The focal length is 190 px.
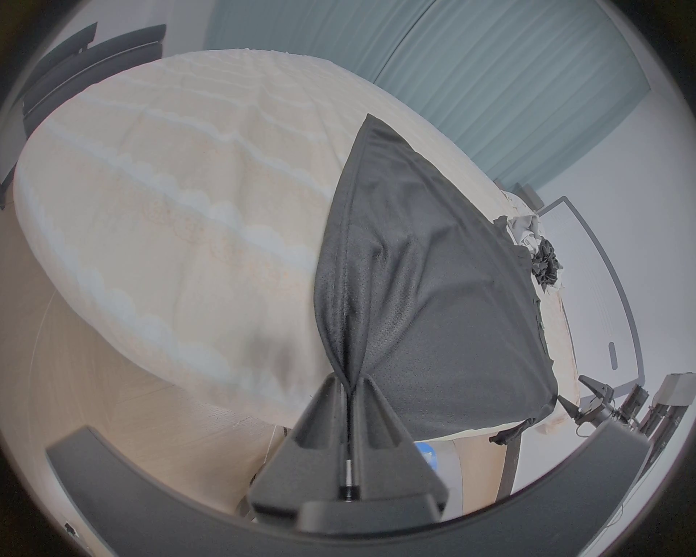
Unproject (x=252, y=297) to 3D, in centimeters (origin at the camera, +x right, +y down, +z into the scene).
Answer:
(-4.9, 0.9, 9.2)

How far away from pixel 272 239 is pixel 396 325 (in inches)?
4.13

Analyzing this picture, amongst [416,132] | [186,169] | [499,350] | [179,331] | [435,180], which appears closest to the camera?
[179,331]

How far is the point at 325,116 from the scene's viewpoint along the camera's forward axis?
0.225 meters

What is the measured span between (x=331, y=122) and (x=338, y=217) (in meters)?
0.192

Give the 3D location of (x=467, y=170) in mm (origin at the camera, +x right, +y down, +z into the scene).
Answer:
(485, -432, 610)

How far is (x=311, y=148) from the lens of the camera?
6.71 inches

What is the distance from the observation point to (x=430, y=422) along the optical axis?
123 millimetres

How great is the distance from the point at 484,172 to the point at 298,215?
6.427 feet

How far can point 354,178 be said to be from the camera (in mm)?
176

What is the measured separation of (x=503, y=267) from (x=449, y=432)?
0.984ft

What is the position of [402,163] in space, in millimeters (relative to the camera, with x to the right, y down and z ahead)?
(85, -178, 255)

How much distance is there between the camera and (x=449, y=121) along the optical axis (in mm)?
1067

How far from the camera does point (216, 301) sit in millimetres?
83

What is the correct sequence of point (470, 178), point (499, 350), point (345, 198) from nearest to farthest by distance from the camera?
1. point (345, 198)
2. point (499, 350)
3. point (470, 178)

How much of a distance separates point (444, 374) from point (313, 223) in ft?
0.536

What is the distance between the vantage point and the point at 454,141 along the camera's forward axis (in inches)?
46.51

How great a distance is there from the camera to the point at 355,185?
17.3 cm

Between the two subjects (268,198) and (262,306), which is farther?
(268,198)

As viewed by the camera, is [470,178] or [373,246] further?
[470,178]

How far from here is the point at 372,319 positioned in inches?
5.06

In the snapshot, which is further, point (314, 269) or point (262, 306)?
point (314, 269)

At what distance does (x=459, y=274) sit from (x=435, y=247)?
0.044m
